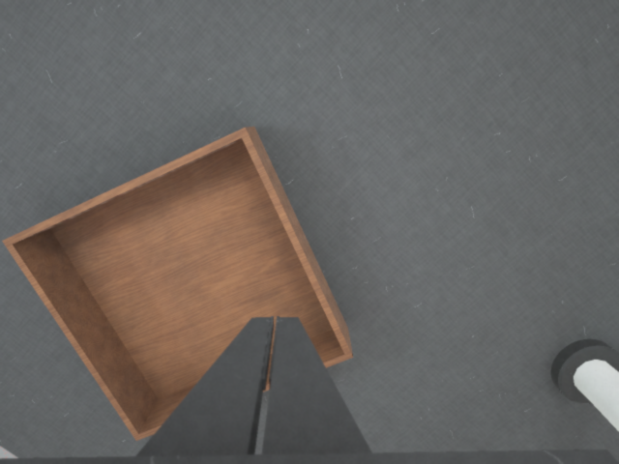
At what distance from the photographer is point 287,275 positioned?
0.522 meters

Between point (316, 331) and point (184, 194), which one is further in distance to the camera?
point (316, 331)

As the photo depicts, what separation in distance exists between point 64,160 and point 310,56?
318mm

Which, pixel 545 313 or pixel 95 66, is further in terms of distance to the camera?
pixel 545 313

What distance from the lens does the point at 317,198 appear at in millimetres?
499

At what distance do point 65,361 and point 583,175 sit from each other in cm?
71.5

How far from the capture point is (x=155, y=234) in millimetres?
508

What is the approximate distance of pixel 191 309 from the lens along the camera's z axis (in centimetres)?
53.6

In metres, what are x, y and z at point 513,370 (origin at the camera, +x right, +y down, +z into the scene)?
(0.282, 0.192, 0.562)

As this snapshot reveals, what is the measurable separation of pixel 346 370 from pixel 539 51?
0.457m

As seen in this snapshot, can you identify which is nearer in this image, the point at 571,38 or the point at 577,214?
the point at 571,38

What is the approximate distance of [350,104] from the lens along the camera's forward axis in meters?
0.470

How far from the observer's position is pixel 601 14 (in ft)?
1.458

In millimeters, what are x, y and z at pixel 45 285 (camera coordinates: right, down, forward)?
(-300, 61, 463)

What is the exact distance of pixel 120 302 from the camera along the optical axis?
20.98 inches

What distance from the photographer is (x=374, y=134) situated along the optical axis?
479 mm

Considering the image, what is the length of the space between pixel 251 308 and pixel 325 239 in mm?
135

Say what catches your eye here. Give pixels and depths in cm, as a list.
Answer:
- bin (178, 275): 52.3 cm
